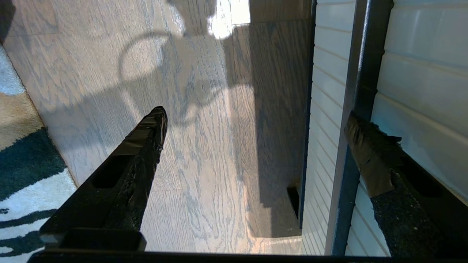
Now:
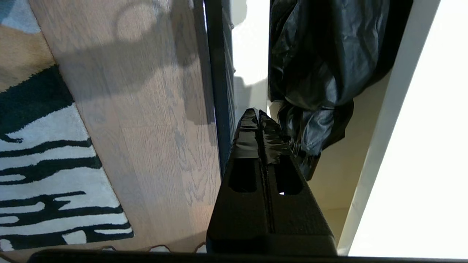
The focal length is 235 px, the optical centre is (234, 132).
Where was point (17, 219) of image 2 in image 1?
out of view
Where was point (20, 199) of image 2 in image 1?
out of view
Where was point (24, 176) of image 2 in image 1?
[11, 249]
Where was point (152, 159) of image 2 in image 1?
[160, 227]
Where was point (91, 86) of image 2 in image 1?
[86, 149]
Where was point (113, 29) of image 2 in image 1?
[110, 85]
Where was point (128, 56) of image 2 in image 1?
[129, 114]
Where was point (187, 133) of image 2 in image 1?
[201, 198]
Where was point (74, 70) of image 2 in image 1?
[65, 132]
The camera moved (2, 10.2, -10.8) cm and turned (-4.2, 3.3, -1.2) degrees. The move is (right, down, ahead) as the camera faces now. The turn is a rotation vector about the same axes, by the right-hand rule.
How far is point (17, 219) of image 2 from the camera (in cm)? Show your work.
In image 1: out of view, so can't triangulate
Estimated depth ≈ 71.4 cm
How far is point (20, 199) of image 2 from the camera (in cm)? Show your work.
In image 1: out of view, so can't triangulate
Estimated depth ≈ 67.7 cm
